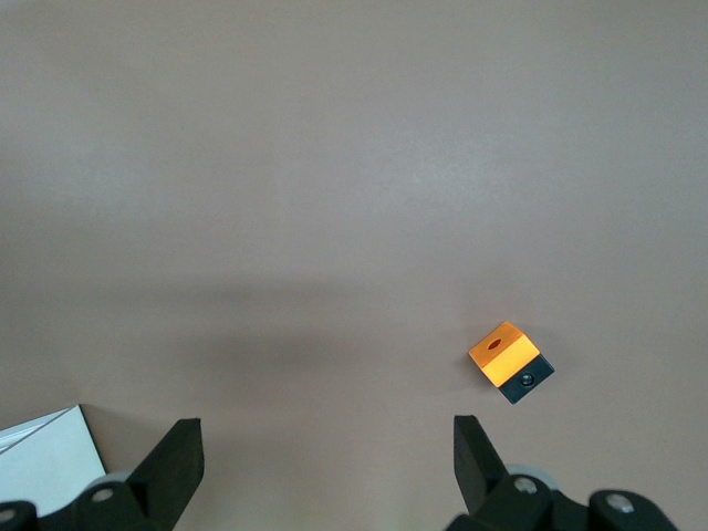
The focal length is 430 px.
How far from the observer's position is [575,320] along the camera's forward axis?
0.61 metres

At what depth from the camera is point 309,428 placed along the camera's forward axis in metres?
0.64

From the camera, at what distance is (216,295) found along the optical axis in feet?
2.04

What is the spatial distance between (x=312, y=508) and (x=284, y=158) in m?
0.53

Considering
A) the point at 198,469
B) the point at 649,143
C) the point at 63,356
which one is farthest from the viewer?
the point at 63,356

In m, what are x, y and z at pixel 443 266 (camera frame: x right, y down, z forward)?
(0.122, -0.002, 0.608)

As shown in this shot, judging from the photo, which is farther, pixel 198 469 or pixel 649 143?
pixel 649 143

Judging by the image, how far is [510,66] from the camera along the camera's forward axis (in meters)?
0.57

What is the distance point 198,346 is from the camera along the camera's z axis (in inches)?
24.81

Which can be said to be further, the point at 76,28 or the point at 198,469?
the point at 76,28

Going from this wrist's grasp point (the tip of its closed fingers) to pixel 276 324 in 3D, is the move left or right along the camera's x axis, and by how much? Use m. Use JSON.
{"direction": "left", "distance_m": 0.107}

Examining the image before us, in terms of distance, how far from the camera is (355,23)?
1.876 ft

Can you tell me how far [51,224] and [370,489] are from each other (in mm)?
615

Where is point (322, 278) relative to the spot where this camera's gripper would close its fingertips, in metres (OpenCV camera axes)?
(-0.038, -0.044, 0.450)

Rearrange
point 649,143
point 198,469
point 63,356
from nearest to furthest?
point 198,469, point 649,143, point 63,356

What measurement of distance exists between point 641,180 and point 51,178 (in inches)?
32.70

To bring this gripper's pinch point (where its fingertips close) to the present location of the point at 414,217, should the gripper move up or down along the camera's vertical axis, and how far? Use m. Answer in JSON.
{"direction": "up", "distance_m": 0.130}

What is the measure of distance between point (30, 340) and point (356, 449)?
516mm

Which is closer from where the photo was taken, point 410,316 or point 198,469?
point 198,469

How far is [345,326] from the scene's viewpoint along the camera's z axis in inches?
24.47

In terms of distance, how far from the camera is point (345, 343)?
625 mm

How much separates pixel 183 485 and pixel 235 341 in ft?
1.67

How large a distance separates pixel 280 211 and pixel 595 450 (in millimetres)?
585

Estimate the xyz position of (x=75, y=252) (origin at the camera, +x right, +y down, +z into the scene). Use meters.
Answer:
(-0.409, -0.021, 0.618)

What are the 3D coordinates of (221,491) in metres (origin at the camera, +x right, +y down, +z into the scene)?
(-0.209, 0.348, 0.659)

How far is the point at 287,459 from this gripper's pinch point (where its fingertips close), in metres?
0.55

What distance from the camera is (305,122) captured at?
589 millimetres
